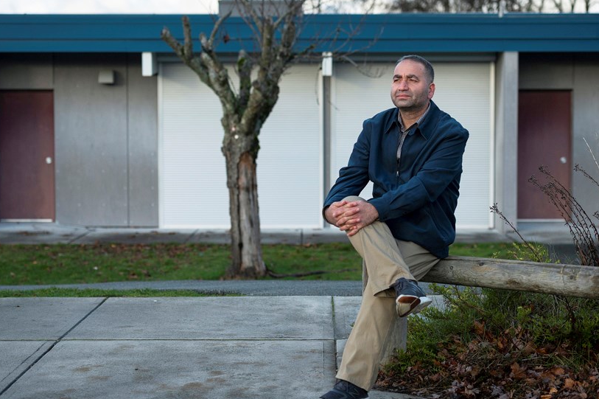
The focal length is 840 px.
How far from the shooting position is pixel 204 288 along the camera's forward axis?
8940mm

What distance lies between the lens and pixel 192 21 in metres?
15.8

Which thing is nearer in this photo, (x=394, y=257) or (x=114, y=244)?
(x=394, y=257)

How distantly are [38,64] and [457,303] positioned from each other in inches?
539

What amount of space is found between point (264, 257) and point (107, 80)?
5.68 m

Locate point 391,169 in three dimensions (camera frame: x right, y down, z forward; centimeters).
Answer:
(56, -19, 516)

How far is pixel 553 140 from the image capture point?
17.5 metres

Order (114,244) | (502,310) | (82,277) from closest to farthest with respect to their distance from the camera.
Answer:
(502,310), (82,277), (114,244)

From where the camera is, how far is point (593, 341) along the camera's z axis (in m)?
5.06

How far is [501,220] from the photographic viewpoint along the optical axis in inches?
650

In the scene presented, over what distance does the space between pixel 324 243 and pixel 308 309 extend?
321 inches

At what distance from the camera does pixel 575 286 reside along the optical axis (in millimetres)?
4683

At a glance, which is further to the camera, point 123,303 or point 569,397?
point 123,303

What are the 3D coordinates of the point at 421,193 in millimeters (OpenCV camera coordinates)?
(691, -34, 4792)

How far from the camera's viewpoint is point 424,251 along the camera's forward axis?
5.04 metres

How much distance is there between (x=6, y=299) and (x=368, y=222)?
4287 mm

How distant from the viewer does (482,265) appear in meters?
5.05

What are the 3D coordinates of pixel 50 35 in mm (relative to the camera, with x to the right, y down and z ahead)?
(-4792, -3147, 16151)

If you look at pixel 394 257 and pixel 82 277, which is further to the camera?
pixel 82 277

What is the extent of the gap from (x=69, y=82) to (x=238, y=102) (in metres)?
7.00

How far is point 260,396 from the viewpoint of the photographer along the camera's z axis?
4.78 meters

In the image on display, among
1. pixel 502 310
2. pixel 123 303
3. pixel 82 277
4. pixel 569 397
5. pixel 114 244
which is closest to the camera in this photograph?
pixel 569 397

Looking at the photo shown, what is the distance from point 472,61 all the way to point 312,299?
10657 mm
